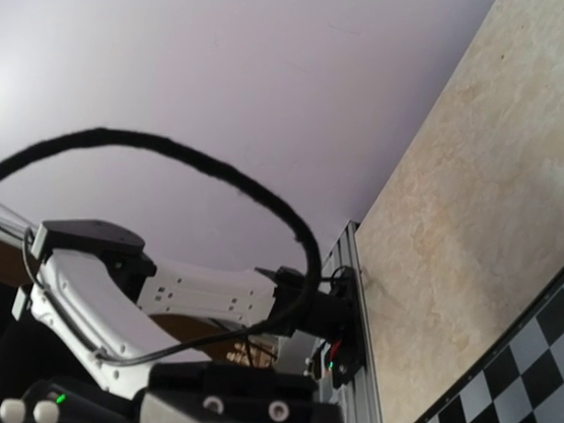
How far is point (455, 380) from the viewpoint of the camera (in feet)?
1.456

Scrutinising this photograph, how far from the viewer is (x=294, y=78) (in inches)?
30.53

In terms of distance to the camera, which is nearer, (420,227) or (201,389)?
(201,389)

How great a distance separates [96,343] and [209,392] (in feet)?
0.661

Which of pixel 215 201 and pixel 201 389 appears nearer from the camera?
pixel 201 389

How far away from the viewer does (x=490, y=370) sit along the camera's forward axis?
15.01 inches

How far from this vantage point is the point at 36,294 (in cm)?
41.0

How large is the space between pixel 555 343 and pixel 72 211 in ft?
2.807

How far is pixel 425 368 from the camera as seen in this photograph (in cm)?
50.0

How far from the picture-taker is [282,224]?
92.5cm

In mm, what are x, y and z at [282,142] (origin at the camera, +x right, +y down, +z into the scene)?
(1, -112, 838)

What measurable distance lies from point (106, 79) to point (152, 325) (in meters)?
0.546

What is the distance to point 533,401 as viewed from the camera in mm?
325

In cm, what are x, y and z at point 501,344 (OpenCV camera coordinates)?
(17.3, 10.4, 38.3)

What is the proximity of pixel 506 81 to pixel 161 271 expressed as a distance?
439 millimetres

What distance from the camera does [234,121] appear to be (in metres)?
0.821

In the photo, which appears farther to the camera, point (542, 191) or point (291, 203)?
point (291, 203)

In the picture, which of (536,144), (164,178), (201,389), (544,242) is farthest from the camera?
(164,178)

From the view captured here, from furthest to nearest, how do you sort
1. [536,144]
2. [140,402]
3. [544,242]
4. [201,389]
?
[536,144] → [544,242] → [140,402] → [201,389]

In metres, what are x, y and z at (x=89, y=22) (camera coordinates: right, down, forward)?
(-0.295, -0.290, 0.738)

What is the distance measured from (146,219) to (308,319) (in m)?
0.404

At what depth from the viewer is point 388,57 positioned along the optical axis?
2.448 feet

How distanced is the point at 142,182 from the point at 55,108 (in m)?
0.199
